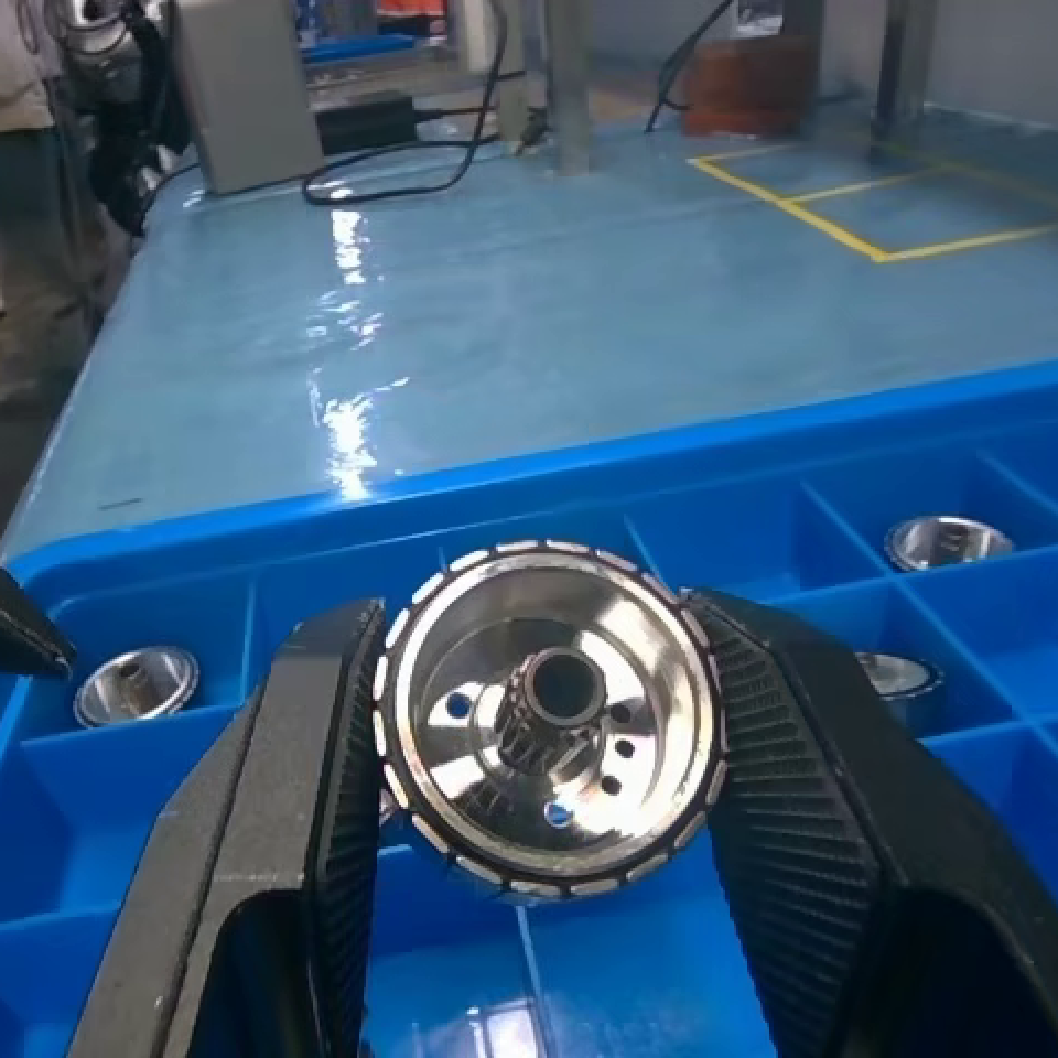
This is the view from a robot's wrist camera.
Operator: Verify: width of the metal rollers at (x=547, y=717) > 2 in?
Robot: No.
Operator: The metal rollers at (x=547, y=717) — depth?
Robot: 3.1 in.
